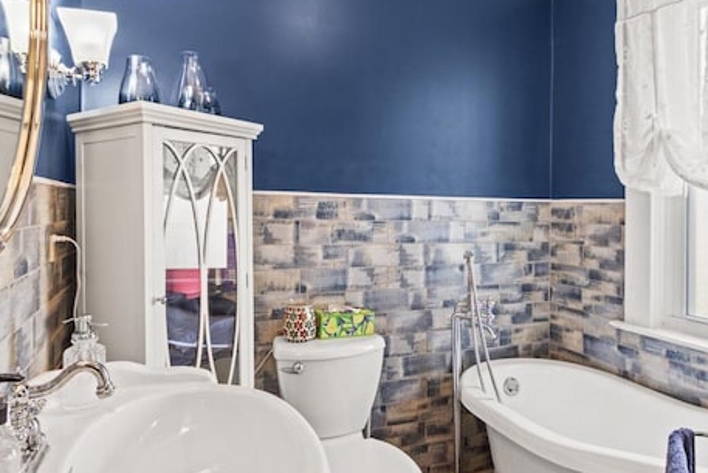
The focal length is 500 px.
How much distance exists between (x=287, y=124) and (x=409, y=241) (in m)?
0.78

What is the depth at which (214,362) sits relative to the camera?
1.78 m

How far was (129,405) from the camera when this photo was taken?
3.64ft

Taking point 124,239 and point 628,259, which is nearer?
point 124,239

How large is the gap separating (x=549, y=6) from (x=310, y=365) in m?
2.19

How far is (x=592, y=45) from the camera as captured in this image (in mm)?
2358

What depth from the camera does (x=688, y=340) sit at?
1999 millimetres

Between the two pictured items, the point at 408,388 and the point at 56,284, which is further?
the point at 408,388

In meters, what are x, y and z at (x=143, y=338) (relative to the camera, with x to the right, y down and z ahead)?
(-0.65, 0.31, 1.58)

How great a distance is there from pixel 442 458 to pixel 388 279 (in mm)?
914

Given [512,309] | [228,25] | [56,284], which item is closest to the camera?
[56,284]

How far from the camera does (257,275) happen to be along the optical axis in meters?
2.12

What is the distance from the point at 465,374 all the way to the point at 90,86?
1929 millimetres

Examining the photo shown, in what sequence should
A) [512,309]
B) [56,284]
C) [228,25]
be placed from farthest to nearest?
[512,309] > [228,25] > [56,284]

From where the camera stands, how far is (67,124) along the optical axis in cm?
167

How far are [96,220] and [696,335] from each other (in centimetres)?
231

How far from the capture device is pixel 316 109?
220 cm

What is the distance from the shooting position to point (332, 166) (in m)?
2.24

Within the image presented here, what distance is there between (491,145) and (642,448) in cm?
147

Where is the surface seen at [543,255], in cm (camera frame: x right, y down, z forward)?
(100, 10, 264)

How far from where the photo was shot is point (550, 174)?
264 centimetres

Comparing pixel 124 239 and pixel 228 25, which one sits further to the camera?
pixel 228 25

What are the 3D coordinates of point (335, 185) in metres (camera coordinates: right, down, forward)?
(-0.08, -0.23, 2.25)
